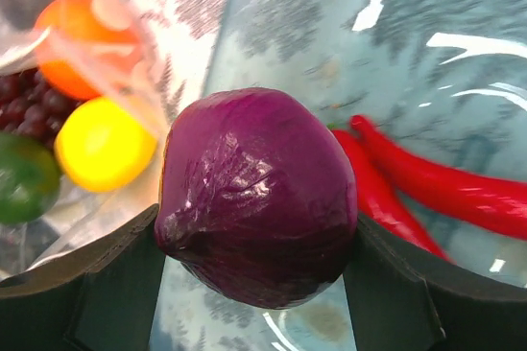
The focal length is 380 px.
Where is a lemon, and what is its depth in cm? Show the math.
Location: (105, 149)
Edge pixels: (70, 116), (132, 179)
Size in the image = sqrt((132 - 70)^2 + (179 - 116)^2) = 88 px
Actual size: about 6.3 cm
Depth = focal length * actual size / size in the image = 380 * 6.3 / 88 = 27.2 cm
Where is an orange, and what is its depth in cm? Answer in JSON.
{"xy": [96, 19], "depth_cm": 26.1}
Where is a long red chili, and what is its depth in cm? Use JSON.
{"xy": [379, 203], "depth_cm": 19.6}
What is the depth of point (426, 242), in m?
0.189
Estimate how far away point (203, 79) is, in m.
0.285
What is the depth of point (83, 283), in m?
0.075
